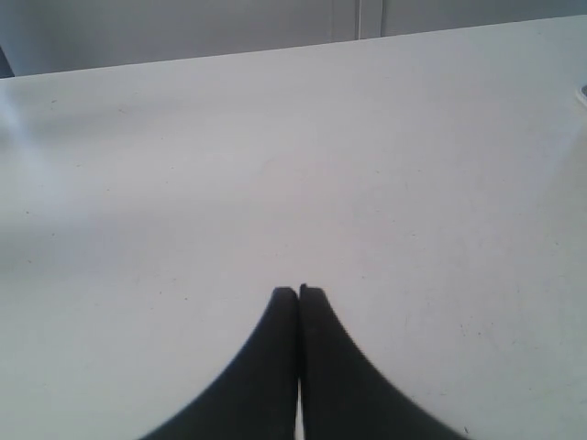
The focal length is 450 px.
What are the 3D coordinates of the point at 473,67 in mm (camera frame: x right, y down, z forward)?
(244, -178, 612)

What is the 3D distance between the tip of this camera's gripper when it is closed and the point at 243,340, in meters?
0.17

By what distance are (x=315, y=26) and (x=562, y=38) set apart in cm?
48.8

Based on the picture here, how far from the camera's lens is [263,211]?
0.39m

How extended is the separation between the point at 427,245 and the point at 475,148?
15.8cm

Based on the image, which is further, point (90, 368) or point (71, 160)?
point (71, 160)

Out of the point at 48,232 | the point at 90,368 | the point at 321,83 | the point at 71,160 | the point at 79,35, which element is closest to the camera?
the point at 90,368

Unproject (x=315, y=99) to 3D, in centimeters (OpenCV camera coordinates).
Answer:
(2.9, -12.6, 56.7)

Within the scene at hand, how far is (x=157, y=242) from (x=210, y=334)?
0.348ft

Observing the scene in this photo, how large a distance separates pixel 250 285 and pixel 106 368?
10.1 centimetres

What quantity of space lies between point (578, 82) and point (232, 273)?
48.7 centimetres

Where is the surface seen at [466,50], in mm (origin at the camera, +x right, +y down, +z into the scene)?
(255, -217, 664)

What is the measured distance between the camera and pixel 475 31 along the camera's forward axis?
72.8cm

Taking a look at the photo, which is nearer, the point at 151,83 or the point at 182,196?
the point at 182,196

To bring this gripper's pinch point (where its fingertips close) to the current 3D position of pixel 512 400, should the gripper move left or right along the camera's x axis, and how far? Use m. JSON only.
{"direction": "right", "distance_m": 0.114}

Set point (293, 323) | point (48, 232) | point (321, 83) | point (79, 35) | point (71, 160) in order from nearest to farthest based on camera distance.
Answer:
point (293, 323) < point (48, 232) < point (71, 160) < point (321, 83) < point (79, 35)

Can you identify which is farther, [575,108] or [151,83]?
[151,83]

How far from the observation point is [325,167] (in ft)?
1.44

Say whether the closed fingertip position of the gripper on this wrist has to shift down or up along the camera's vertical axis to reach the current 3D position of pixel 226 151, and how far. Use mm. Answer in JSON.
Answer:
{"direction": "up", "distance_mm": 82}

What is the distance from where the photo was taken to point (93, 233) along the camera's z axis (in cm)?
37.5

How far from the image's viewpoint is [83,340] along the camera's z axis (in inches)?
11.31

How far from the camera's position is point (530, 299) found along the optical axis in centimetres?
29.3

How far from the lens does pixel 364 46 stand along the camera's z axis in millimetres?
712

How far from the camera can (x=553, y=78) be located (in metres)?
0.56

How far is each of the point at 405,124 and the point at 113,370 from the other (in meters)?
0.37

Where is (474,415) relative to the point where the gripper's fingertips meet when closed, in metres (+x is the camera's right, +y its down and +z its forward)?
(0.092, 0.079, 0.114)

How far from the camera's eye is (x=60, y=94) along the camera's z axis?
0.63 meters
